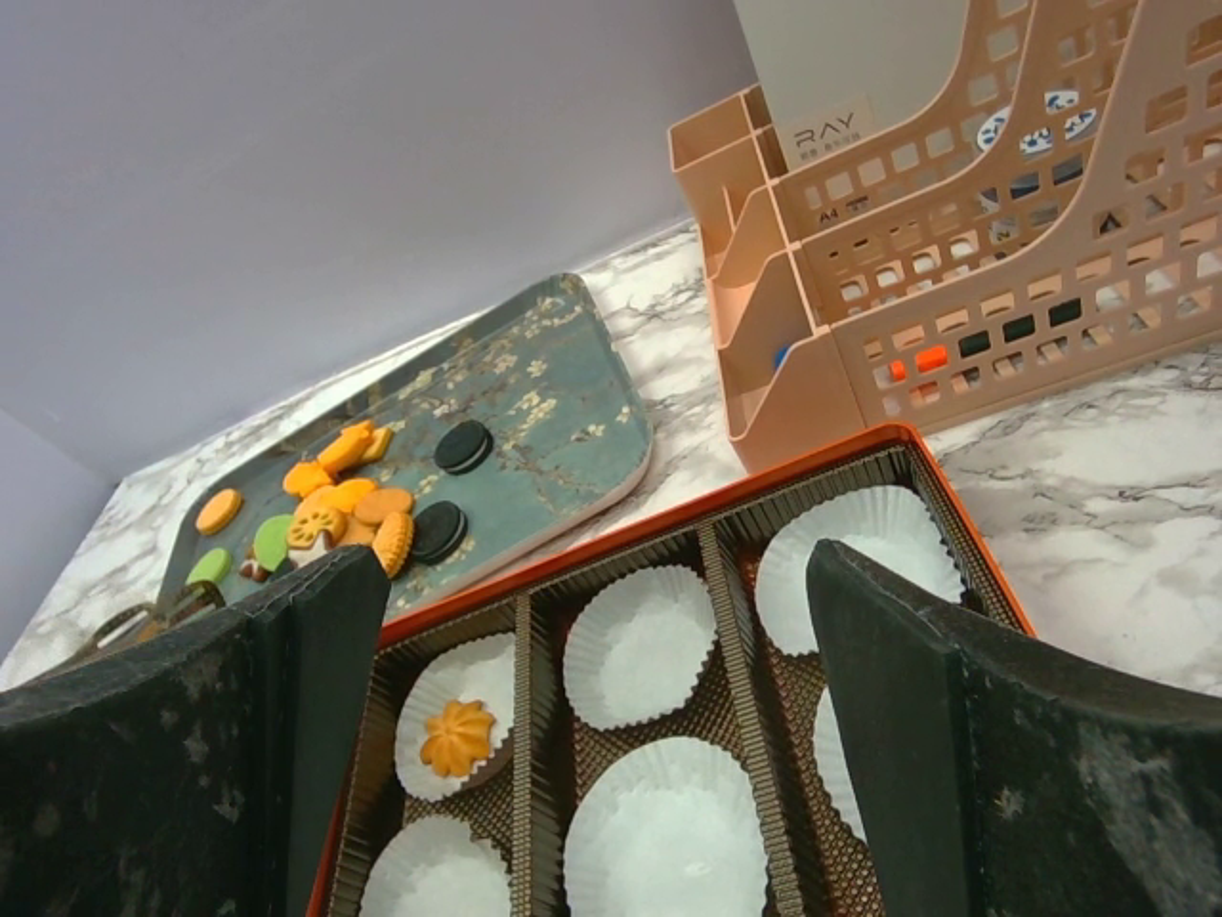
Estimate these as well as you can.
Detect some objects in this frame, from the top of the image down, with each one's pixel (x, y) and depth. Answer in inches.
green tray: [569, 425], 21.5 in
orange cookie: [380, 440], 25.3 in
black sandwich cookie: [466, 446], 22.5 in
orange cookie: [350, 446], 24.8 in
orange cookie: [304, 478], 25.1 in
orange cookie: [342, 497], 22.9 in
orange cookie: [224, 505], 27.6 in
orange cookie: [379, 505], 22.1 in
white paper cup: [890, 524], 13.9 in
black sandwich cookie: [440, 528], 20.4 in
orange cookie: [304, 530], 21.7 in
green round cookie: [270, 541], 23.2 in
green round cookie: [212, 566], 25.2 in
white paper cup: [638, 652], 15.0 in
white paper cup: [484, 667], 16.6 in
brown compartment box: [755, 702], 11.7 in
white paper cup: [671, 828], 12.6 in
white paper cup: [434, 866], 13.9 in

